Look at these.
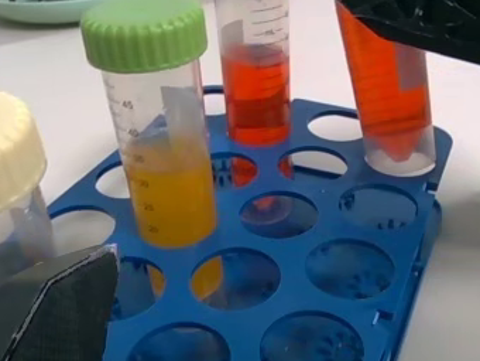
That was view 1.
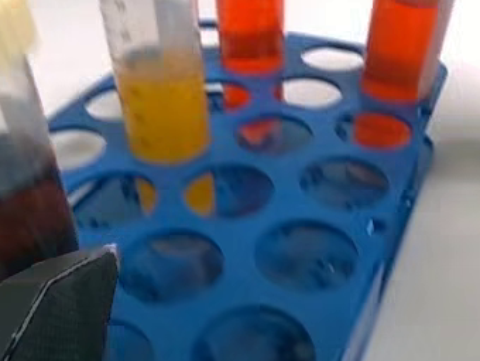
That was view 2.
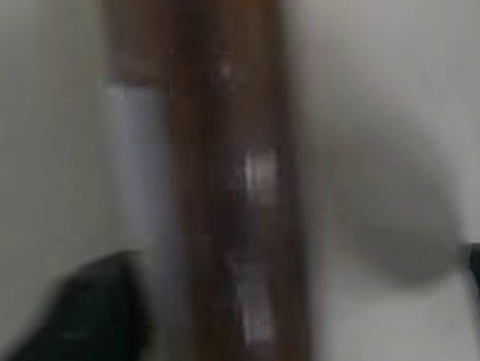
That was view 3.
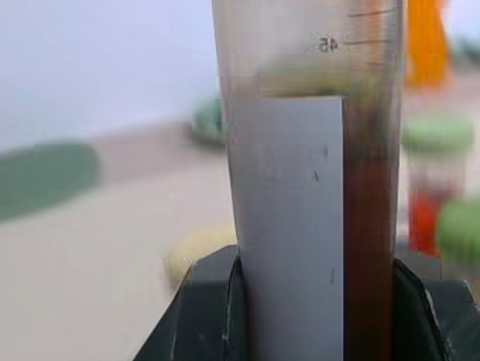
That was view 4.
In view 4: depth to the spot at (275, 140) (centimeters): 7.4
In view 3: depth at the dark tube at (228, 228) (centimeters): 7.7
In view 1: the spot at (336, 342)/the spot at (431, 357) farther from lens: spot at (431, 357)
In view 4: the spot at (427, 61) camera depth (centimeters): 67.6
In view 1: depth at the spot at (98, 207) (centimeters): 20.6
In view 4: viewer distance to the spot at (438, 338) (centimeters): 6.7
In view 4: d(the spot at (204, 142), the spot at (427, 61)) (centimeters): 28.8
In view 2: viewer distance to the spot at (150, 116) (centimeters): 17.6
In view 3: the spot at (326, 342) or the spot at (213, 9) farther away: spot at (326, 342)
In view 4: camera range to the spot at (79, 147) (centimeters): 66.5
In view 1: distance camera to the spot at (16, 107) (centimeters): 11.2
